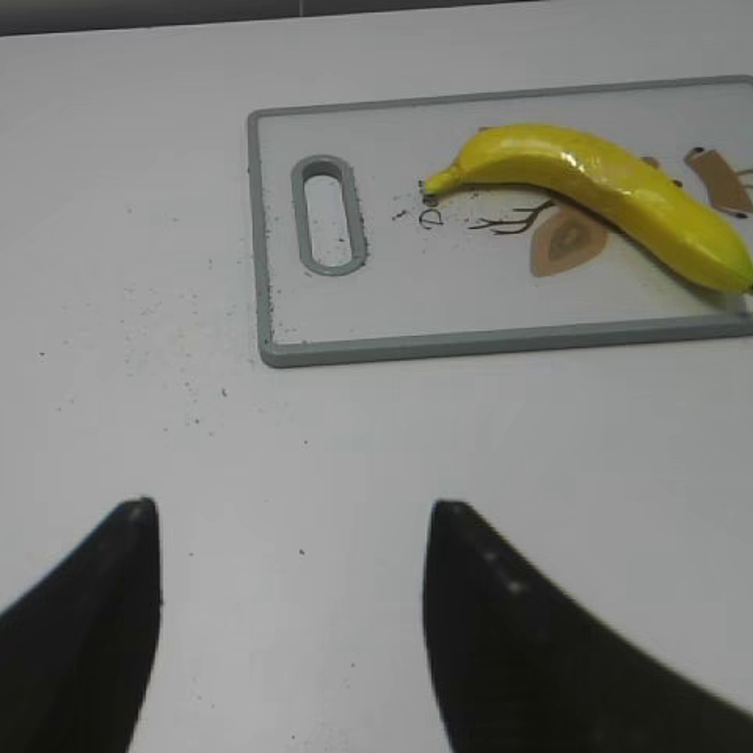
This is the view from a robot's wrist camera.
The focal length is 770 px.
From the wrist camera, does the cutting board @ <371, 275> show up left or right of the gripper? right
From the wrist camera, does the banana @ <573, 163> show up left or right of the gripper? right
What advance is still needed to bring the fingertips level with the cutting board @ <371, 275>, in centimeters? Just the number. 33.9
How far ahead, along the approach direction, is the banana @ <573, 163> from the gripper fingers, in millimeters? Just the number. 367
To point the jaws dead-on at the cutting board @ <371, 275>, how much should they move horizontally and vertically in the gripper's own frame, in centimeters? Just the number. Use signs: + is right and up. 5.0, -4.2
